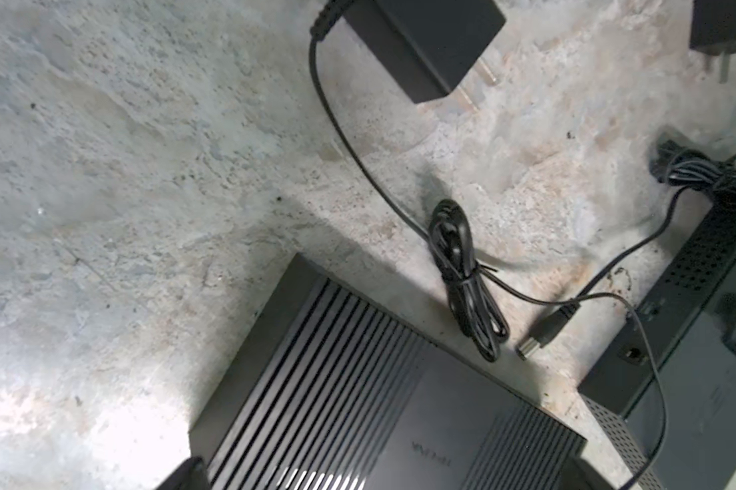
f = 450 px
Query: Holding the barrel plug still, which way must the gripper be shifted, right or left as the camera sees it, to end up at the barrel plug?
1. left 2. right
Result: 2
Query: Shove the ribbed switch away from the barrel plug: does it go right or left in this picture?
1. left 2. right
Result: 1
Query: With zero at the image's left edge, would a horizontal ruler reading at the round port exceed one at the ribbed switch?
1. yes 2. no
Result: 1
Query: Suppose we store range-from-camera for the ribbed switch and the barrel plug. Which gets the maximum of the two ranges, the barrel plug or the ribbed switch?
1. the barrel plug 2. the ribbed switch
Result: 1
Query: If this photo were cut into a left photo and a right photo, which one, right or left, would the round port mostly fit into?
1. left 2. right
Result: 2
